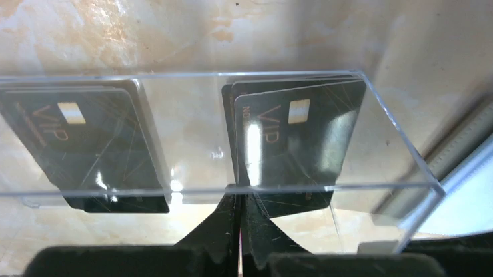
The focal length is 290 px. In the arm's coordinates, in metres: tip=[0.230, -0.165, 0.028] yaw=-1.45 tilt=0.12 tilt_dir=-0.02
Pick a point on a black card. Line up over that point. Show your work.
Black card: pixel (75, 126)
Where the gripper would land: (239, 181)
Gap right in the image ≈ -0.078 m
Gap up in the image ≈ 0.035 m
Image right, in the arm's axes = (cos(yaw), sin(yaw)) = (cos(-1.45), sin(-1.45)) = (0.121, -0.993)
Image up, in the arm's axes = (-sin(yaw), cos(yaw)) = (0.993, 0.121)
Move = gap right × image right + gap up × image up = -0.078 × (0.121, -0.993) + 0.035 × (0.993, 0.121) = (0.025, 0.082) m
Goal = tip + move = (0.230, -0.165) + (0.025, 0.082) = (0.255, -0.083) m
Length of the move = √(0.025² + 0.082²) = 0.086 m
Lined up to begin with (within 0.02 m)? 0.086 ≥ 0.02, so no
